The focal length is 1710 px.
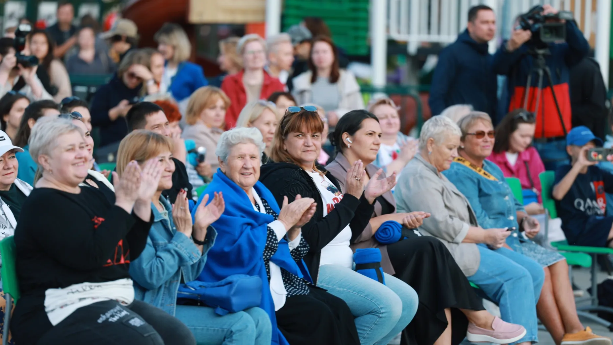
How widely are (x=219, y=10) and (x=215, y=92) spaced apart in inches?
314

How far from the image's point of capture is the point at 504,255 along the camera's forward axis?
11.4 meters

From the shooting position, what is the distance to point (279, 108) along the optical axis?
1362 centimetres

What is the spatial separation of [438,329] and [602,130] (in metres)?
6.64

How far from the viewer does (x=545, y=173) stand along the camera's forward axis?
13.5 meters

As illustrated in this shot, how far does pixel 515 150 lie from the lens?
13925 mm

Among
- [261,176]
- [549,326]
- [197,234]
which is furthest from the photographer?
[549,326]

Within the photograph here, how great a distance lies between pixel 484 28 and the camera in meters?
15.5

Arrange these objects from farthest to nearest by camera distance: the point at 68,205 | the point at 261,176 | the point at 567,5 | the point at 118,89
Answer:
1. the point at 567,5
2. the point at 118,89
3. the point at 261,176
4. the point at 68,205

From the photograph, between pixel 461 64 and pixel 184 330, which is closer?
pixel 184 330

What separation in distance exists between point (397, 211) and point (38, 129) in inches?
180

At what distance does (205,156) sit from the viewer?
13.2 meters

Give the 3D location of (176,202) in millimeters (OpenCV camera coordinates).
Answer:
(-611, 140, 8054)

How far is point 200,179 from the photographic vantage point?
42.0ft

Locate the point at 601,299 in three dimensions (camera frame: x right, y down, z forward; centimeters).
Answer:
(235, 101, 1362)

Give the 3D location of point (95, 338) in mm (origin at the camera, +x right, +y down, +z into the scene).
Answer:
(-826, 650, 6702)

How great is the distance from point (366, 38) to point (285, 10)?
4.05ft

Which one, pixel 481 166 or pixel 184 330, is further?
pixel 481 166

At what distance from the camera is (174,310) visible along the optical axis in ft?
26.0

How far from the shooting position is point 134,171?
22.8ft

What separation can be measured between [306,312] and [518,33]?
270 inches

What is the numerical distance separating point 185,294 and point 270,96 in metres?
5.81

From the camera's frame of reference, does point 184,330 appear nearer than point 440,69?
Yes
